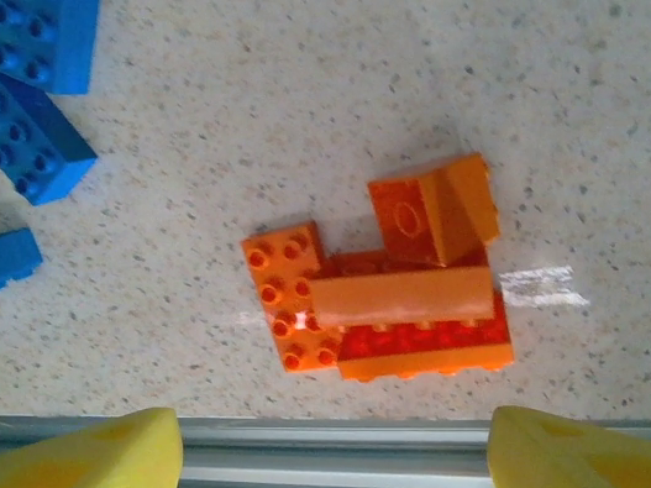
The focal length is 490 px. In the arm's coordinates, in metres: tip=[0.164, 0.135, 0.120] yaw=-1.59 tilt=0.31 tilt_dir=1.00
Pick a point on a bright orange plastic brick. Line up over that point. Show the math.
Bright orange plastic brick: pixel (284, 258)
Where the gripper would land: (394, 286)
Error right in the picture ≈ -0.047 m
Error up in the picture ≈ 0.001 m
Picture right, in the arm's axes = (cos(yaw), sin(yaw)) = (cos(-1.59), sin(-1.59)) = (-0.019, -1.000)
Picture up, in the arm's axes = (-sin(yaw), cos(yaw)) = (1.000, -0.019)
Move = error right · picture right + error up · picture up = -0.047 · (-0.019, -1.000) + 0.001 · (1.000, -0.019) = (0.002, 0.047) m
Target = tip + move = (0.164, 0.135) + (0.002, 0.047) = (0.166, 0.182) m
Length of the move = √(0.002² + 0.047²) = 0.047 m
Lined up before moving (within 0.02 m)? 0.047 ≥ 0.02, so no
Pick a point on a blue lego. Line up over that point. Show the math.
Blue lego: pixel (26, 136)
Where the gripper would land: (394, 286)
Error right in the picture ≈ -0.157 m
Error up in the picture ≈ 0.049 m
Picture right, in the arm's axes = (cos(yaw), sin(yaw)) = (cos(-1.59), sin(-1.59)) = (-0.019, -1.000)
Picture up, in the arm's axes = (-sin(yaw), cos(yaw)) = (1.000, -0.019)
Move = error right · picture right + error up · picture up = -0.157 · (-0.019, -1.000) + 0.049 · (1.000, -0.019) = (0.052, 0.156) m
Target = tip + move = (0.164, 0.135) + (0.052, 0.156) = (0.216, 0.291) m
Length of the move = √(0.052² + 0.156²) = 0.164 m
Lined up before moving (within 0.02 m)? 0.164 ≥ 0.02, so no
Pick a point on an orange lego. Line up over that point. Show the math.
Orange lego: pixel (436, 213)
Where the gripper would land: (394, 286)
Error right in the picture ≈ 0.013 m
Error up in the picture ≈ 0.026 m
Picture right, in the arm's axes = (cos(yaw), sin(yaw)) = (cos(-1.59), sin(-1.59)) = (-0.019, -1.000)
Picture up, in the arm's axes = (-sin(yaw), cos(yaw)) = (1.000, -0.019)
Move = error right · picture right + error up · picture up = 0.013 · (-0.019, -1.000) + 0.026 · (1.000, -0.019) = (0.026, -0.013) m
Target = tip + move = (0.164, 0.135) + (0.026, -0.013) = (0.190, 0.122) m
Length of the move = √(0.026² + (-0.013)²) = 0.029 m
Lined up before moving (within 0.02 m)? 0.029 ≥ 0.02, so no
